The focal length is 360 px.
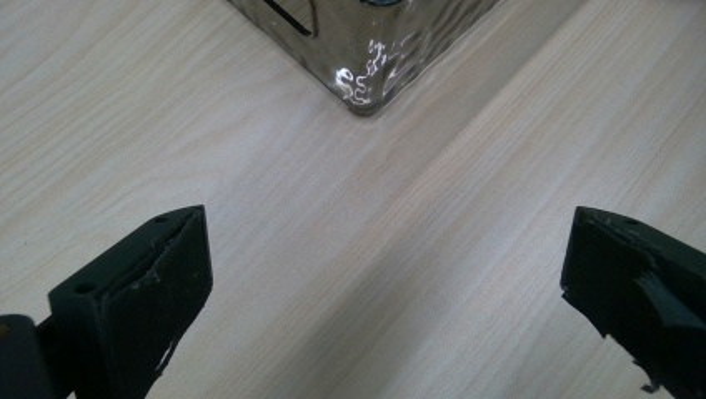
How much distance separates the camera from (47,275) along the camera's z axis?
165 millimetres

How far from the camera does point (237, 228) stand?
0.565 feet

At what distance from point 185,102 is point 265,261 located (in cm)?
9.6

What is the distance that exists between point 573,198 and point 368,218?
0.338 ft

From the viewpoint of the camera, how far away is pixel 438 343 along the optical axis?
160 mm

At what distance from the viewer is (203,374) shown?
6.08 inches

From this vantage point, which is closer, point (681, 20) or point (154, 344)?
point (154, 344)

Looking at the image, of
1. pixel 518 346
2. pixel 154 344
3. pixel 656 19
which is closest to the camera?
pixel 154 344

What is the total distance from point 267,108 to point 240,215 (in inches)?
2.29

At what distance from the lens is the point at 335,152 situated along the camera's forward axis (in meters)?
0.18

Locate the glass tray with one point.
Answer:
(365,75)

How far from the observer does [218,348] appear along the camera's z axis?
0.16 meters

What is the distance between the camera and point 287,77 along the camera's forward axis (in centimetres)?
19.6

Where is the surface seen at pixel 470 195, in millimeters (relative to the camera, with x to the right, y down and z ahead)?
(58, -2, 179)

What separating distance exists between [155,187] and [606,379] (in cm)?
22.6

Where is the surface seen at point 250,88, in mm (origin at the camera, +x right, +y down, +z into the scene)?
(-55, -59, 193)

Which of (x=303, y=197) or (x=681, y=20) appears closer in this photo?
(x=303, y=197)

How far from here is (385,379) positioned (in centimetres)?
15.5
